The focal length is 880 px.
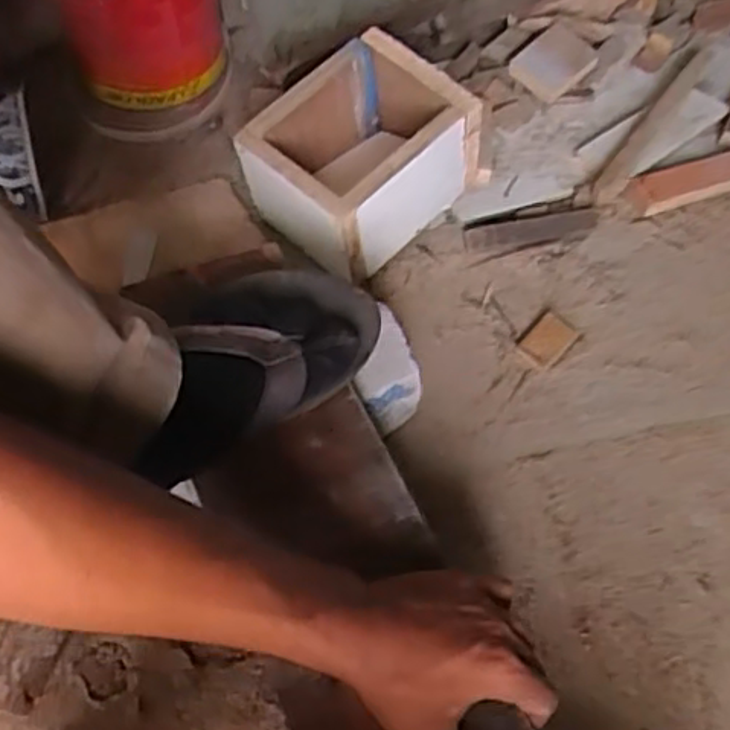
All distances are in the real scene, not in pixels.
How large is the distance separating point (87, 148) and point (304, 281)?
37.5 cm

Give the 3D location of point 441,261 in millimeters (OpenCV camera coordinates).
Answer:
(68, -91, 785)

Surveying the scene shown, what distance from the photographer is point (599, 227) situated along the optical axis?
0.806 metres

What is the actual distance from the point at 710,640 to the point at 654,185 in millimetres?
436

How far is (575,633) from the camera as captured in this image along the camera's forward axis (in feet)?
1.932

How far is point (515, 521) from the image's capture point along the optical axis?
633mm

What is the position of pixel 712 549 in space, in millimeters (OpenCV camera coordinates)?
(252, 134, 624)

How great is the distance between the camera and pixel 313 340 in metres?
0.570

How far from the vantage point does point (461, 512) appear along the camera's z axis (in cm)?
63.9

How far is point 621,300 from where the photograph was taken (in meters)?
0.762

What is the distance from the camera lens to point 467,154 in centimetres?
75.1

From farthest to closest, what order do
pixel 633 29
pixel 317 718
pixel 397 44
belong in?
pixel 633 29
pixel 397 44
pixel 317 718

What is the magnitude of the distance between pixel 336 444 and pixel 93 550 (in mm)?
248

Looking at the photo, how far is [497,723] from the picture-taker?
0.462 metres

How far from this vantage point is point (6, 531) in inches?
12.24

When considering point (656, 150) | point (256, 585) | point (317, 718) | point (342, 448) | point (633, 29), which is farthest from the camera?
point (633, 29)

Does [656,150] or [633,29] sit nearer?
[656,150]

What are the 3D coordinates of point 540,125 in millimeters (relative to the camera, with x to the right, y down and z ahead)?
(174, -235, 880)

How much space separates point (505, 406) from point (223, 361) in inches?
10.04

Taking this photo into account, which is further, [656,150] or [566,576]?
[656,150]

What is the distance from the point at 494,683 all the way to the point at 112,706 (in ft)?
0.821

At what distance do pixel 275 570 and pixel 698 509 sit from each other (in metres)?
0.371

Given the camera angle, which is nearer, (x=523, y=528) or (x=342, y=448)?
(x=342, y=448)
